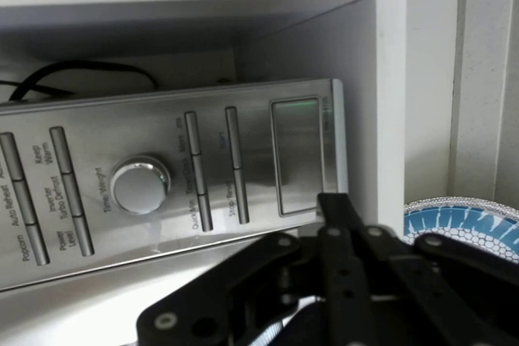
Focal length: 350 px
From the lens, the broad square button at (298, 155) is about 20.7 centimetres away.
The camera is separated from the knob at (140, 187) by 17.0 centimetres.
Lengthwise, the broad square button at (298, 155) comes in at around 6.6 centimetres.
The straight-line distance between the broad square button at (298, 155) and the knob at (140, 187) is 8.9 centimetres.
